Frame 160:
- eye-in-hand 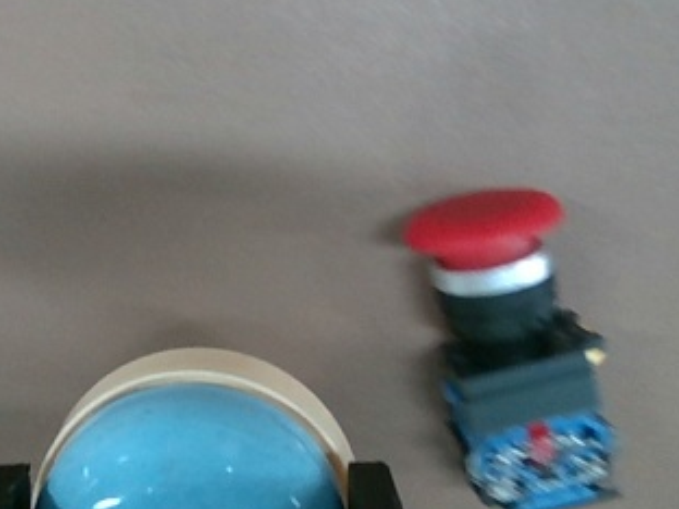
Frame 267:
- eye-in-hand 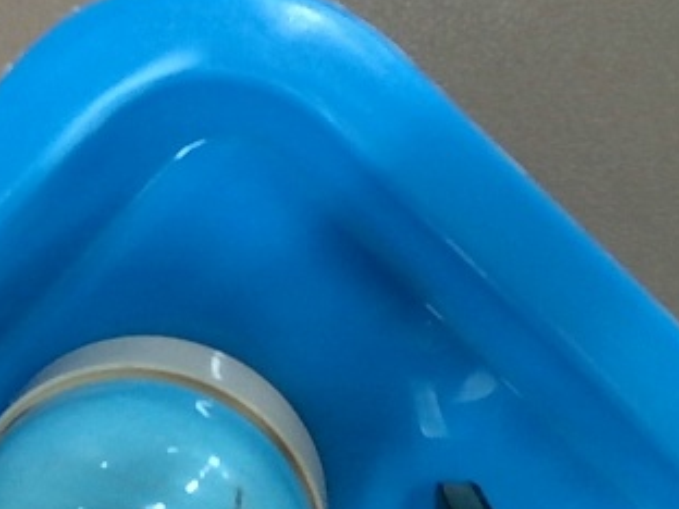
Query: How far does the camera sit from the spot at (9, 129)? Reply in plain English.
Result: Estimated at 11.0 centimeters.
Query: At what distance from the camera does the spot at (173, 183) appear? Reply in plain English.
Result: I'd say 14.3 centimeters.
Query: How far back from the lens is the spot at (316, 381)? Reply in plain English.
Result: Close to 15.5 centimeters.
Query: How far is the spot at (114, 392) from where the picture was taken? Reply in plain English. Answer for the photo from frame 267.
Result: Roughly 12.9 centimeters.
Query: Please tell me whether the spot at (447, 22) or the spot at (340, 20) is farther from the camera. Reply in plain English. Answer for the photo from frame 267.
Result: The spot at (447, 22) is deeper.
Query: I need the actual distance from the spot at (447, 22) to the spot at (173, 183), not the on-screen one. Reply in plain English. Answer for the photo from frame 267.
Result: They're about 5.5 centimeters apart.
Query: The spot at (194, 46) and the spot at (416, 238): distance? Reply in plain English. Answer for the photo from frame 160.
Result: About 7.7 centimeters.
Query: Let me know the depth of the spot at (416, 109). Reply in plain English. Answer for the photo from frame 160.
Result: Around 22.6 centimeters.
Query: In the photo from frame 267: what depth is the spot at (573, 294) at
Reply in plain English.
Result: It's 12.3 centimeters away.
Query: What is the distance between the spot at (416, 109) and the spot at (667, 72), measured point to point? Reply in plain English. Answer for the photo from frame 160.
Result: Straight line: 6.6 centimeters.
